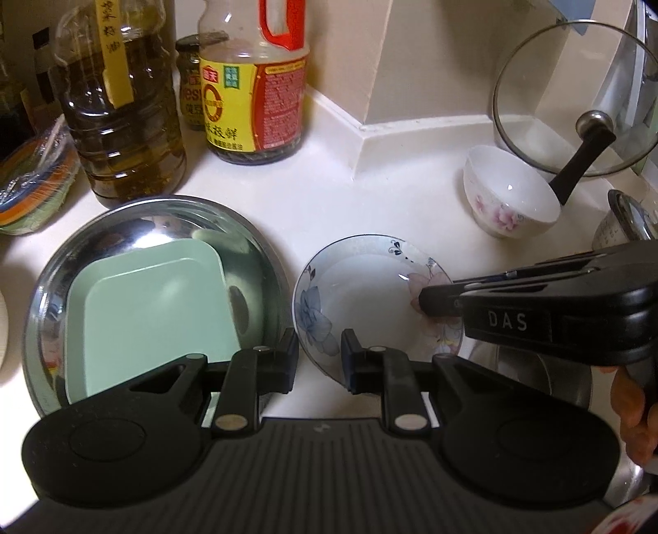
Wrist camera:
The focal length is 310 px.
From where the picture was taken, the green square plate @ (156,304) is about 20.8 cm away.
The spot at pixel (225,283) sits 21.4 cm from the camera.
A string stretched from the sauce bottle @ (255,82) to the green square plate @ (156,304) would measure 20.6 cm.
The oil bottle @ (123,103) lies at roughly 17.8 cm from the camera.
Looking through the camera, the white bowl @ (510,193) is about 30.9 cm away.
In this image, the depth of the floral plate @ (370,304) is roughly 18.8 cm.
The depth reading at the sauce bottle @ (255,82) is 23.6 cm.
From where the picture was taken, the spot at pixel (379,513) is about 3.6 cm away.
